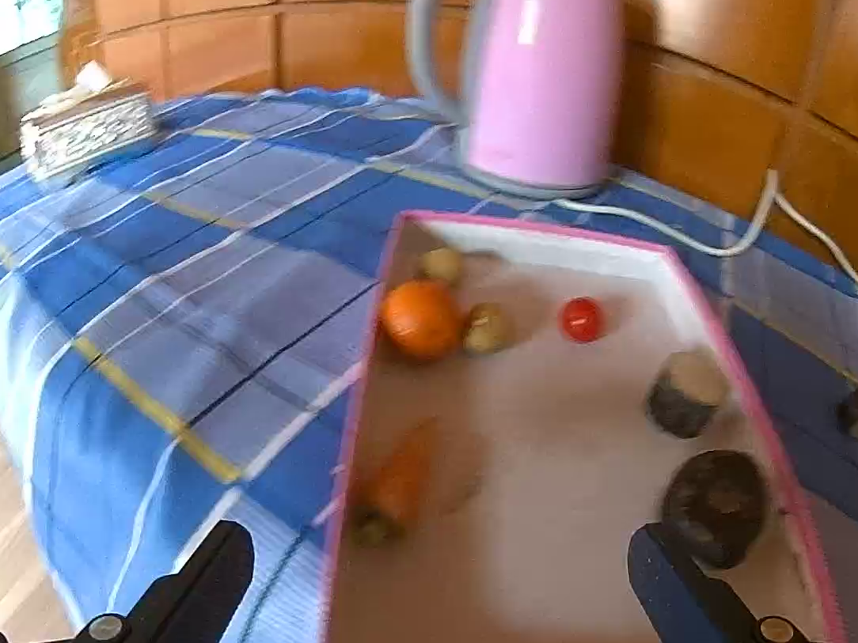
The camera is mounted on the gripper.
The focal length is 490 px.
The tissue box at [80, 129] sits 39.3 centimeters from the camera.
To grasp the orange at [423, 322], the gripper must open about 3.4 centimeters.
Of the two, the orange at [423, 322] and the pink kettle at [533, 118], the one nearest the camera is the orange.
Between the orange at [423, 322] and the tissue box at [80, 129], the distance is 52.4 centimeters.
